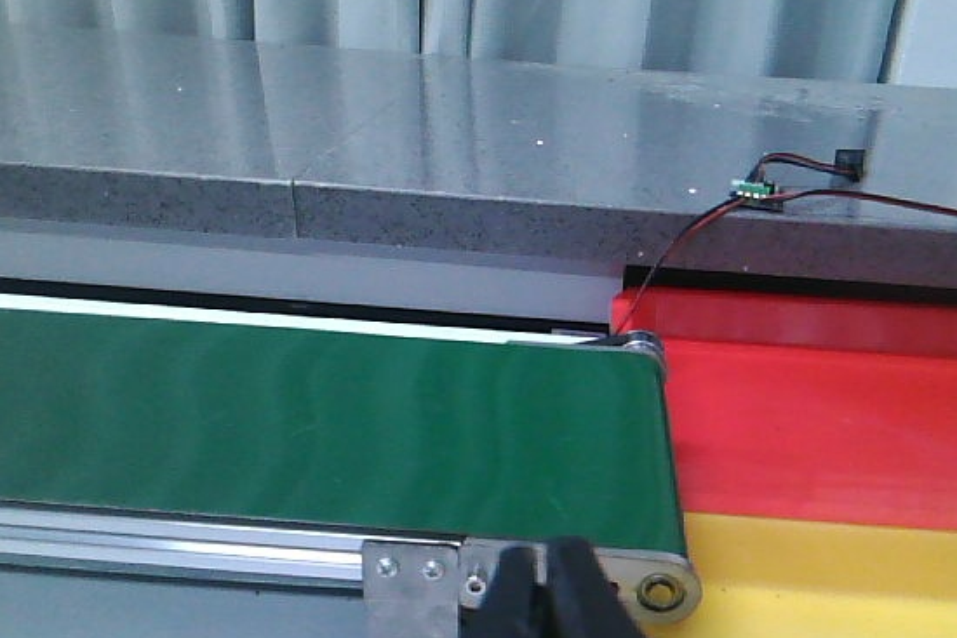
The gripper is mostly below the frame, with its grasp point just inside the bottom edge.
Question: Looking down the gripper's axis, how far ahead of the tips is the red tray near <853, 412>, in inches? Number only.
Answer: 14.8

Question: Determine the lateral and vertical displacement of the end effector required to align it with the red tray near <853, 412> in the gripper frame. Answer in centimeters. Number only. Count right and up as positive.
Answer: (18.2, -12.9)

